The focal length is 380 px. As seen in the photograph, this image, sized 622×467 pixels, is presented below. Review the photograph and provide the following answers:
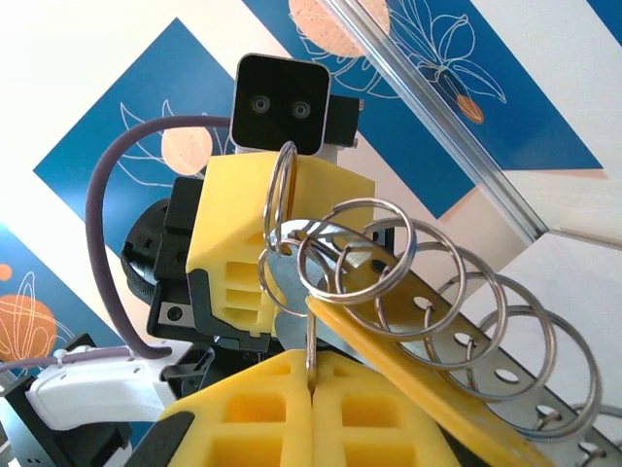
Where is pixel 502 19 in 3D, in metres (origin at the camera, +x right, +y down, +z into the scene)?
(0.209, -0.230, 0.407)

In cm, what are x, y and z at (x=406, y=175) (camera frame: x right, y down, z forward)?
(18.9, -11.2, 74.1)

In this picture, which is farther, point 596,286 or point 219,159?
point 596,286

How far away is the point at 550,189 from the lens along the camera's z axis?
59.5cm

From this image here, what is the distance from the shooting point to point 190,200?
156 millimetres

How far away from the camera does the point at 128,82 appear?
2.389ft

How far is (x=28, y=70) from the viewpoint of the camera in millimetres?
728

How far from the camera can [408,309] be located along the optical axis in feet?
0.253

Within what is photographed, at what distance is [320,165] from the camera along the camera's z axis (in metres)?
0.099

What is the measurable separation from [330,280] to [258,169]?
3.1cm

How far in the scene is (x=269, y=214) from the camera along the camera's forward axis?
3.38 inches

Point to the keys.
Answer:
[457,310]

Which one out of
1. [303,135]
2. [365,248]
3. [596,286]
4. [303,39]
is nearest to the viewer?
[365,248]

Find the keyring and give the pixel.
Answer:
(279,200)

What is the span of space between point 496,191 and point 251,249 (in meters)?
0.734

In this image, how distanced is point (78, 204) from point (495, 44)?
77.3 centimetres

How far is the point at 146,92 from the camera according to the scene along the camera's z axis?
2.397ft

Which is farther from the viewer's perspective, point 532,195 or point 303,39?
point 303,39

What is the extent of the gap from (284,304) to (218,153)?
0.681 m
